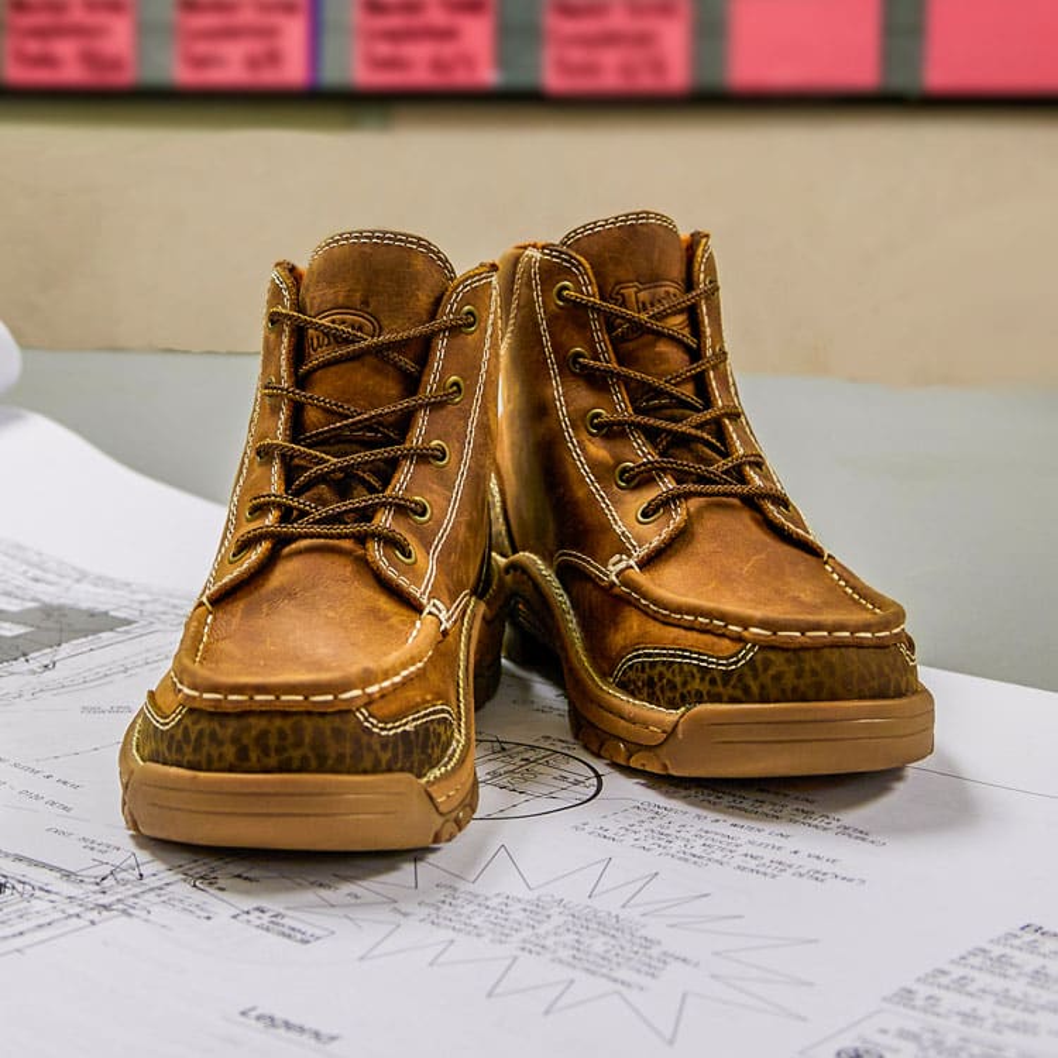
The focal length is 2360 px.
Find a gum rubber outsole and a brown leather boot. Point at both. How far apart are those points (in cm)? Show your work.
Gum rubber outsole: at (707, 721), depth ≈ 74.4 cm
Brown leather boot: at (340, 574), depth ≈ 74.9 cm
Difference in the image plane ≈ 12.5 cm
Depth difference = 74.9 − 74.4 = 0.5 cm
Straight-line distance = √(difference in the image plane² + depth difference²) = √(12.5² + 0.5²) = 12.5 cm
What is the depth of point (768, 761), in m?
0.743
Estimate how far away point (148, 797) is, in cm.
68.9
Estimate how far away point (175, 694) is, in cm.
70.2
